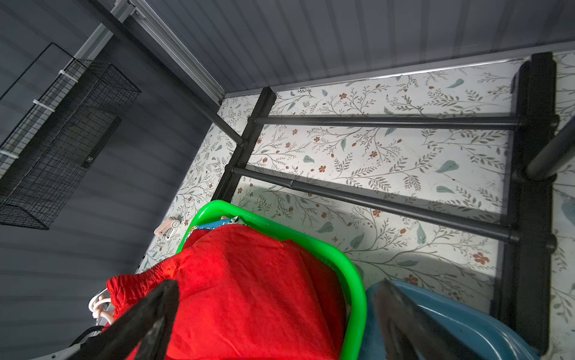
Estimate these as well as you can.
In the wrist view, the vertical jog that puts the tool tip in line with the white drawstring at (98, 300) is 165mm down.
The lateral offset of the white drawstring at (98, 300) from the gripper fingertips is 236mm to the left.
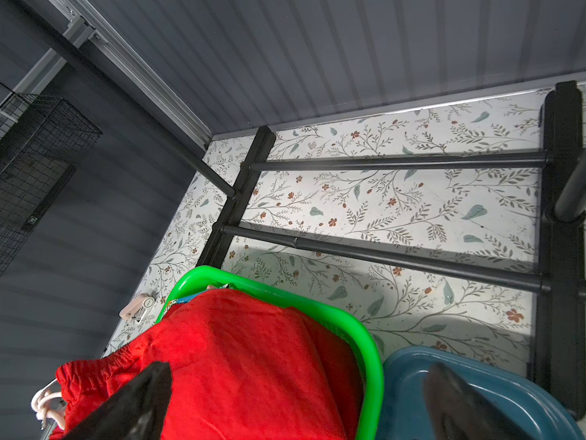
In the wrist view, the vertical jog that puts the tool tip in line with the white drawstring at (39, 403) is 176mm down.
The lateral offset of the blue tray at (496, 390) from the gripper fingertips is 201mm to the right.
